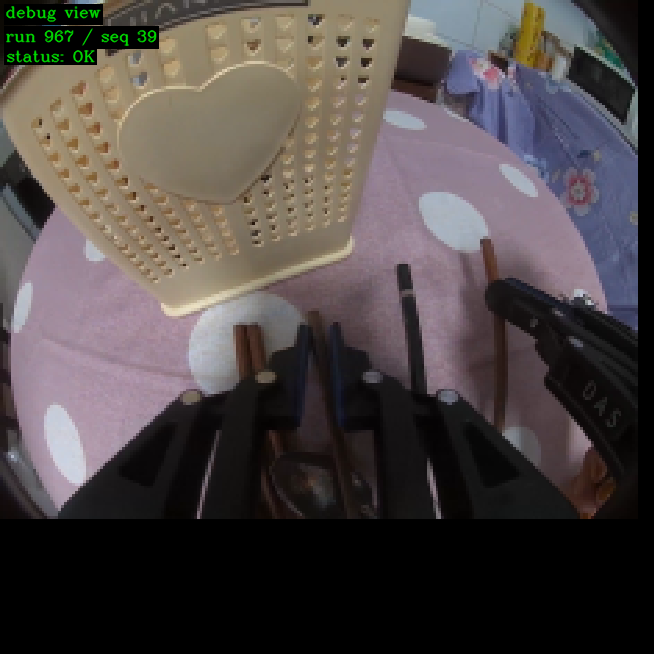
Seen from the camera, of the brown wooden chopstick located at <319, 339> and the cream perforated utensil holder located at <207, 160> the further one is the brown wooden chopstick.
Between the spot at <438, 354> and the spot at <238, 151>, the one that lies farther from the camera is the spot at <438, 354>.
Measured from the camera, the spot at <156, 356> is 4.6 in away.
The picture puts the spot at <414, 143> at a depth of 9.7 in.
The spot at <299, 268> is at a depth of 5.7 in.
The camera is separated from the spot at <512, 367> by 4.5 in.
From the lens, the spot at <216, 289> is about 5.1 in away.
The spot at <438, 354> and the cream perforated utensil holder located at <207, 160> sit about 5.7 in from each other.
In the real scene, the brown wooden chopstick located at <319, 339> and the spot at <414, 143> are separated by 9.8 in, point to point.
